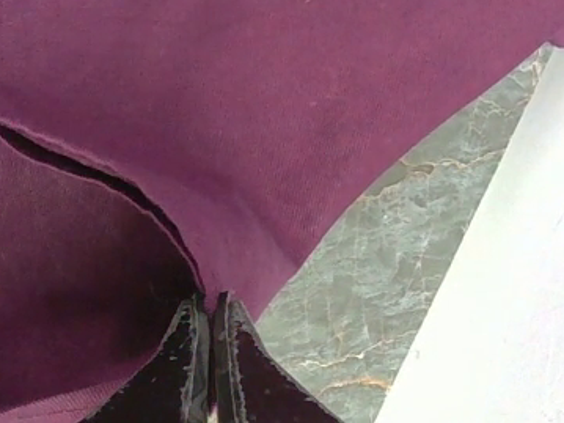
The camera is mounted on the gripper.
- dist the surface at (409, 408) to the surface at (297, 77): 19 cm
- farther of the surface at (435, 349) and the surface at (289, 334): the surface at (435, 349)
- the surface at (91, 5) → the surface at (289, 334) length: 15 cm
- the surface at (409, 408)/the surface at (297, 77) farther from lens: the surface at (409, 408)
